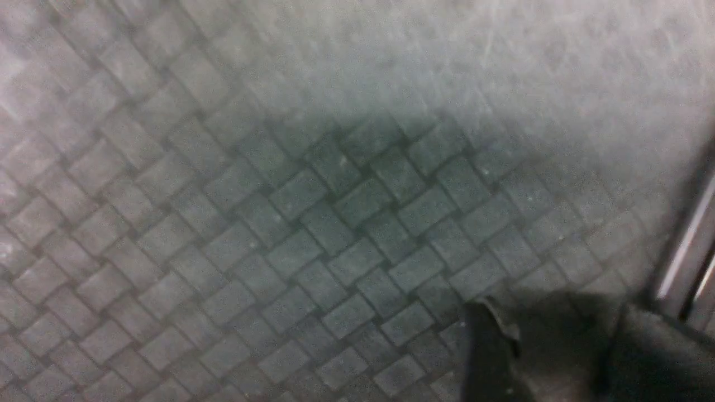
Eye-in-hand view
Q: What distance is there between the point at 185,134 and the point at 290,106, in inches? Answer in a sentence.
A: The actual distance between the point at 185,134 and the point at 290,106 is close to 1.0 in.
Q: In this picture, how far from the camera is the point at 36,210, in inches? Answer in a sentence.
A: Seen from the camera, the point at 36,210 lies at a depth of 4.8 in.
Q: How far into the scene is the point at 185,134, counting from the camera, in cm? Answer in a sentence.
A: The camera sees the point at 185,134 at a depth of 11.6 cm.
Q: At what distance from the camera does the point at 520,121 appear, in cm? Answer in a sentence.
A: In camera coordinates, the point at 520,121 has a depth of 11.5 cm.
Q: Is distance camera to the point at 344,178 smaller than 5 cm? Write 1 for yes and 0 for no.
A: 0
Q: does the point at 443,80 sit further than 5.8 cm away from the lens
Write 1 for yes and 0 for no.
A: 1
